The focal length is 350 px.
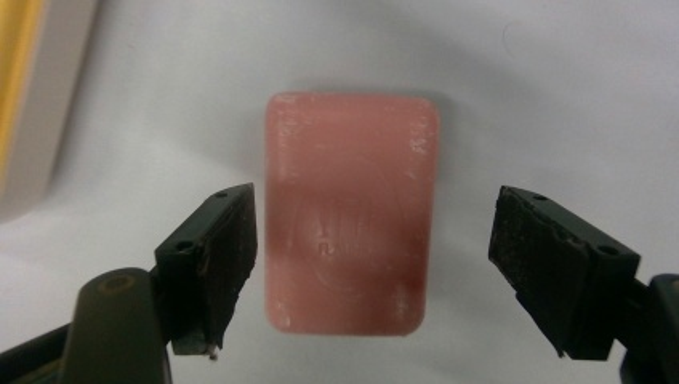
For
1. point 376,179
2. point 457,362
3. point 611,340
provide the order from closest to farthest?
point 611,340
point 376,179
point 457,362

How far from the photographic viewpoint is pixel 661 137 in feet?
0.45

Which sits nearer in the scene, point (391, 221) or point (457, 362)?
point (391, 221)

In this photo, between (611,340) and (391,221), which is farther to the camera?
(391,221)

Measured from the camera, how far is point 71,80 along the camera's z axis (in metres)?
0.11

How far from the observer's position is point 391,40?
12.5 centimetres

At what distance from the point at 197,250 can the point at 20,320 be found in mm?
132

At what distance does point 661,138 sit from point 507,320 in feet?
0.31

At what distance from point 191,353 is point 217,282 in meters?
0.01

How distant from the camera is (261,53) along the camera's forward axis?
0.12 meters

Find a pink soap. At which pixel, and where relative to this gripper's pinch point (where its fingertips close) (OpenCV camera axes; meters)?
(349, 212), offset (-0.006, 0.000, -0.007)

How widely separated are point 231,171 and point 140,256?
5.0 cm

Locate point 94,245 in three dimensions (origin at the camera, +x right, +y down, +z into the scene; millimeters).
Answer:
(-95, 21, 135)

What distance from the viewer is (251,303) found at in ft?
0.46

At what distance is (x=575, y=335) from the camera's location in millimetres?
69

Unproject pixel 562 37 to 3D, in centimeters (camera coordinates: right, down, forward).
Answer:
(8.3, -5.7, 12.7)

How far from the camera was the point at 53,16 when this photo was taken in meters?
0.10

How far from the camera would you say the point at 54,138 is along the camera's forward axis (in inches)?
4.59
